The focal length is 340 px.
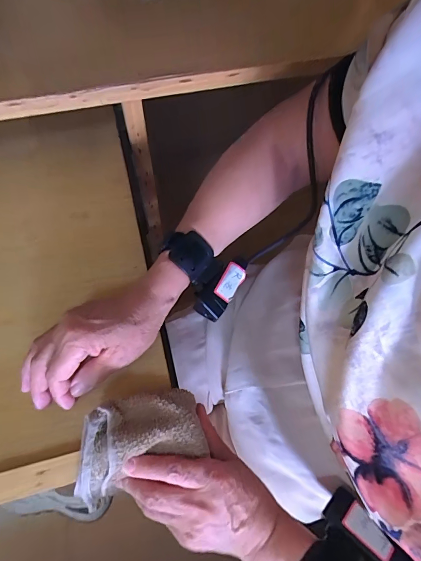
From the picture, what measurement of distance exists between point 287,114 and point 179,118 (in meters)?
0.140

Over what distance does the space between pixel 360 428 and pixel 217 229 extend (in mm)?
208

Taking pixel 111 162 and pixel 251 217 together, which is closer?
pixel 251 217

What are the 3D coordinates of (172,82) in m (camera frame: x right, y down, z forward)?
(-0.039, -0.204, 0.351)

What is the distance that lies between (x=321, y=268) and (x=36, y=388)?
259mm

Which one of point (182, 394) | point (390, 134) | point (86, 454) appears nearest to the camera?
point (390, 134)

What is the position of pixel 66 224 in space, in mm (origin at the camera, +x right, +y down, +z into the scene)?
(-166, -64, 393)

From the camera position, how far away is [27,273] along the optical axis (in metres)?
0.371

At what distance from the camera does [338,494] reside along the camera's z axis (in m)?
0.320

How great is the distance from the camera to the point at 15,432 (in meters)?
0.311

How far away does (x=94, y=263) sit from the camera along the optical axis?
15.05 inches

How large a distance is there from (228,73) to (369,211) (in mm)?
235

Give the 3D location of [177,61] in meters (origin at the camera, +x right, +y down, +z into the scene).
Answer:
(-0.059, -0.396, 0.617)

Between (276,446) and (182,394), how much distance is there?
0.145m

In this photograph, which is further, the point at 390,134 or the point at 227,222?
the point at 227,222

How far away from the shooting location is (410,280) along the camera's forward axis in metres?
0.199

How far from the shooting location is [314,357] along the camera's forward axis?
0.852 ft

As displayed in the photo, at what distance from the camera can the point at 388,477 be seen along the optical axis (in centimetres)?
20.3

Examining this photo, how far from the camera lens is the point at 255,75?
1.205ft

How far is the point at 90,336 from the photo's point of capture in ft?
0.923

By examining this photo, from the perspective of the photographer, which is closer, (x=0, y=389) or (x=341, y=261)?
(x=341, y=261)

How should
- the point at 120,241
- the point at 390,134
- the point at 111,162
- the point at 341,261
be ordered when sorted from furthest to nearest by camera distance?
the point at 111,162 → the point at 120,241 → the point at 341,261 → the point at 390,134

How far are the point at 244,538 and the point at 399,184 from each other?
0.301 metres
